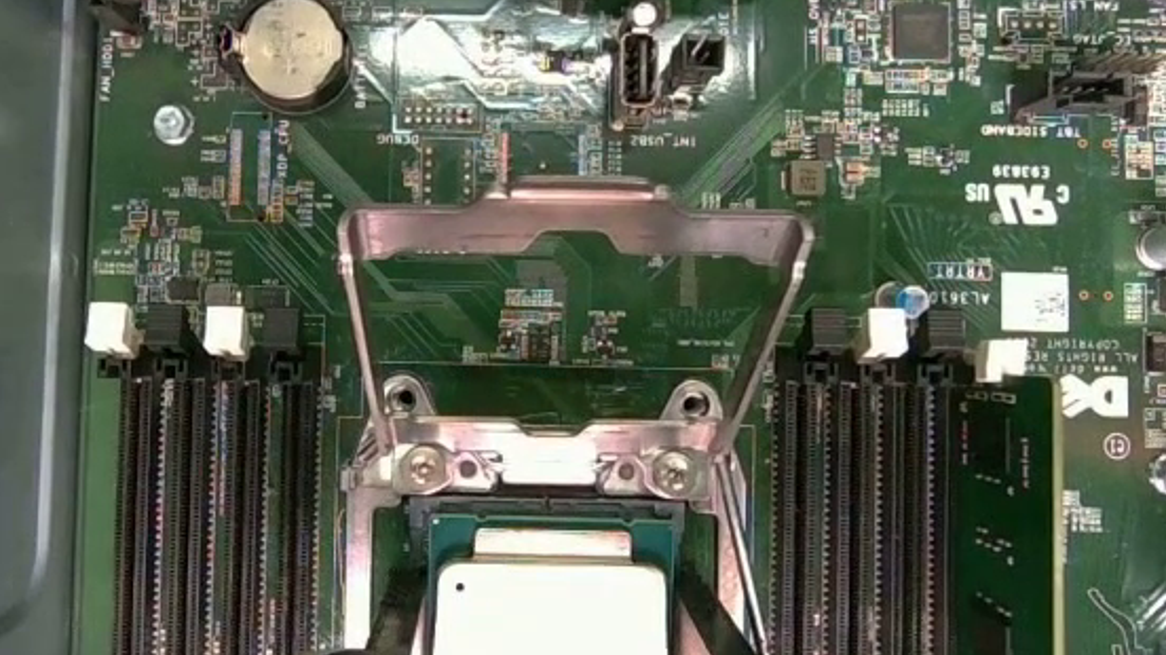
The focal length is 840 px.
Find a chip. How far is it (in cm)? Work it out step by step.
Pixel: (917, 20)
Endpoints: (892, 31), (949, 31)
Span in the image = 949 - 892 = 57 px
True span: about 1.1 cm
Distance from the camera = focal length * true span / span in the image = 840 * 1.1 / 57 = 16.2 cm
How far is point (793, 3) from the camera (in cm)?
16.5
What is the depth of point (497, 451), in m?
0.16
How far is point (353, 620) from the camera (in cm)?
15.9
